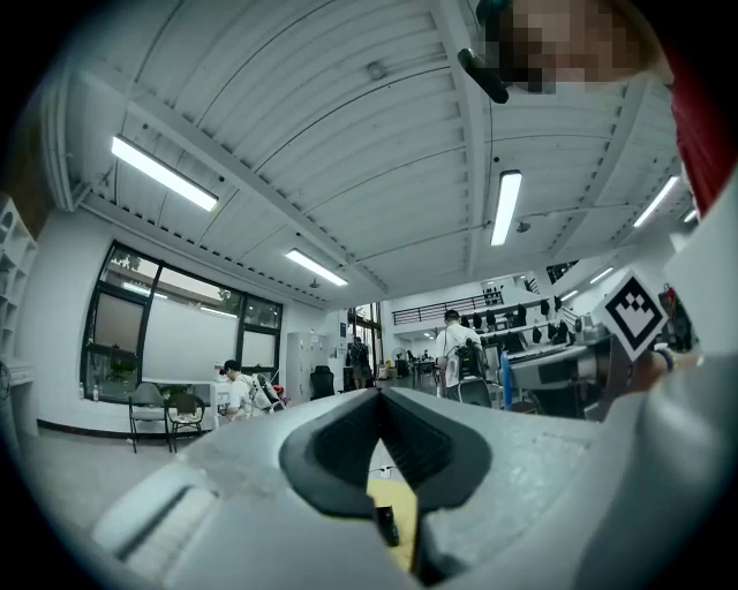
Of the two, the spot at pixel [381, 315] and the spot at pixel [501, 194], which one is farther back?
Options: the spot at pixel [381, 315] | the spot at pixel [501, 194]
the spot at pixel [381, 315]
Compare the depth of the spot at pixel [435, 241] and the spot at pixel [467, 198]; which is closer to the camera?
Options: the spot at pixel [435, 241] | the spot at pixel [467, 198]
the spot at pixel [467, 198]
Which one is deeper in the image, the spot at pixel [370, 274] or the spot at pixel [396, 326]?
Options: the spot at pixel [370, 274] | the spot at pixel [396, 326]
the spot at pixel [396, 326]
